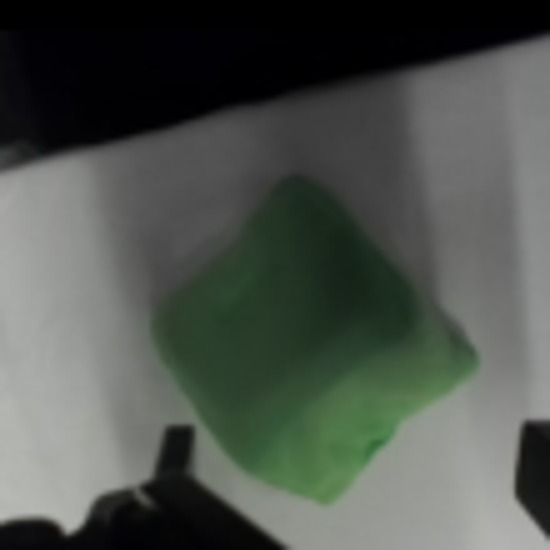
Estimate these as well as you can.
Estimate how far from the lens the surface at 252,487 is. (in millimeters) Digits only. 225
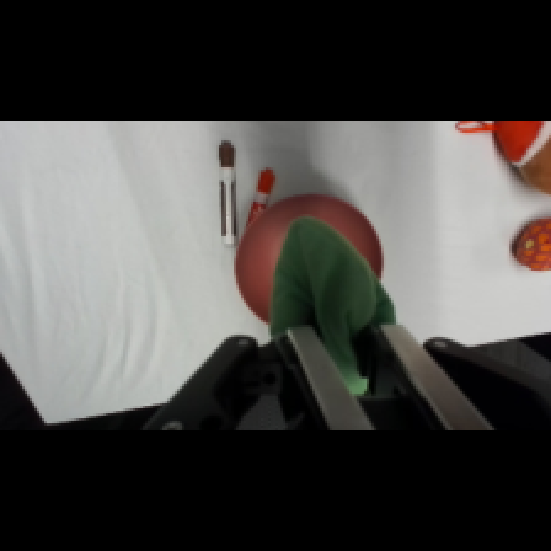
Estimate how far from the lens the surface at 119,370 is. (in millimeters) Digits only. 472
